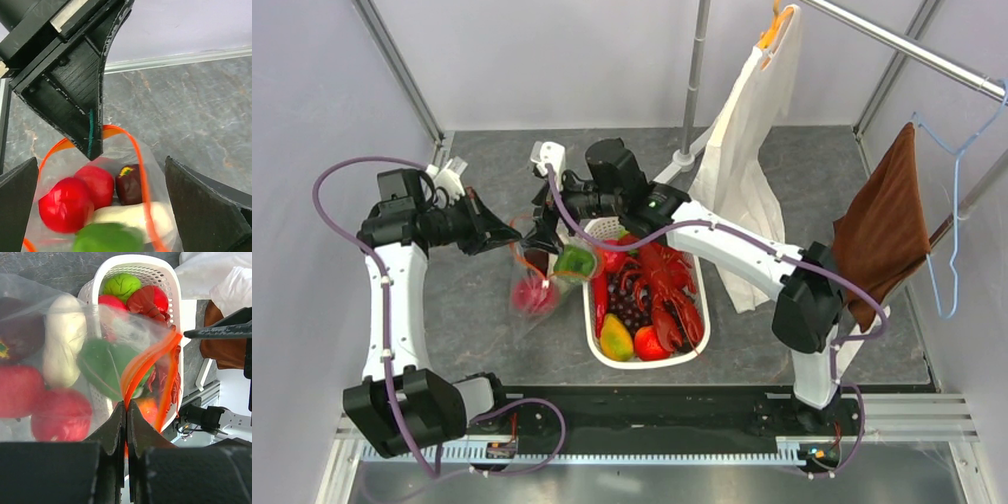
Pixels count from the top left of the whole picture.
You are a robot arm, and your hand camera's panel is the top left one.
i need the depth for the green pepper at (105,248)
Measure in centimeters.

22.0 cm

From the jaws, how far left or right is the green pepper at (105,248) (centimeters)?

0.3 cm to the right

